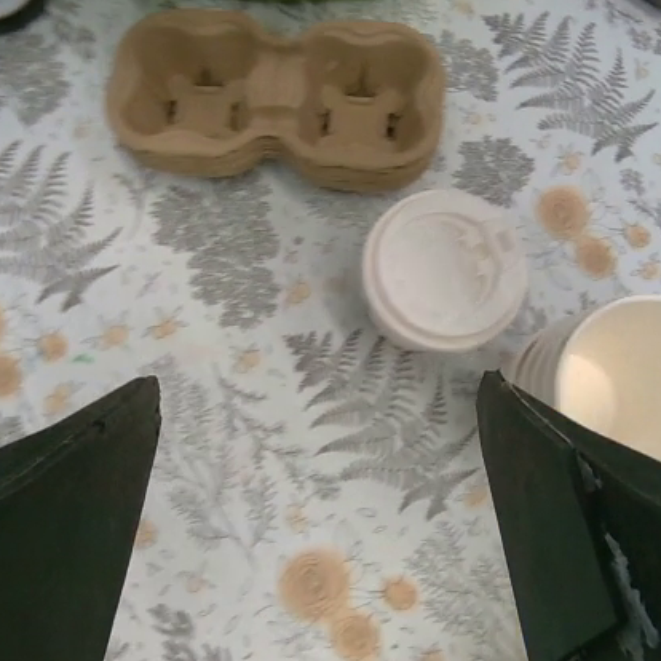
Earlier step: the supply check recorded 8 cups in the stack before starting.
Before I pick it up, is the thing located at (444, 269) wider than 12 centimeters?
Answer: no
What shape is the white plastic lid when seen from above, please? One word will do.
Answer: Round
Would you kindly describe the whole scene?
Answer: Two dark gripper fingers reach in over a pale tablecloth printed with grey ferns and yellowish flowers. A brown moulded two-cup carrier lies at the top, with white lids to the right of centre and nested pale cups lying at the right edge.
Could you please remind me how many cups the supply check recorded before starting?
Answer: The supply check recorded 8 cups.
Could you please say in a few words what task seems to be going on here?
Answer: Handling takeaway cups, lids and carriers
